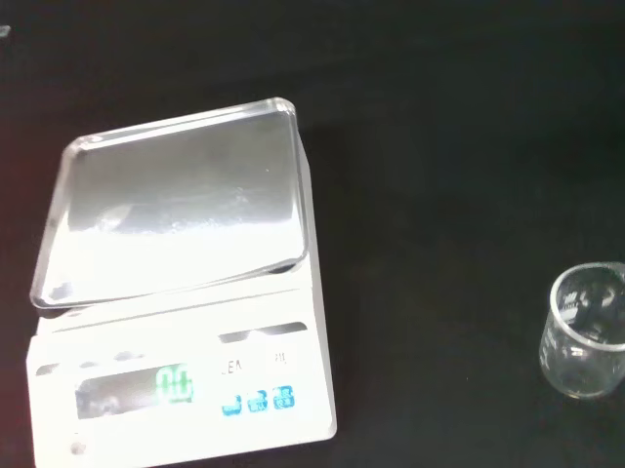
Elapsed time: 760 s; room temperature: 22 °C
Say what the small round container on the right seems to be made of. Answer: It seems to be made of clear glass.
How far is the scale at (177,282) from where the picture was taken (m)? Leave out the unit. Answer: 0.380
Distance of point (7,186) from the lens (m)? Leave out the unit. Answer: 0.566
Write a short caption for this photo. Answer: Digital scale and empty container on a dark surface
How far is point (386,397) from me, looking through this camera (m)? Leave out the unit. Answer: 0.383
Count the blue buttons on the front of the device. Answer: Three
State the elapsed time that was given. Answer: The elapsed time given is 760 s.
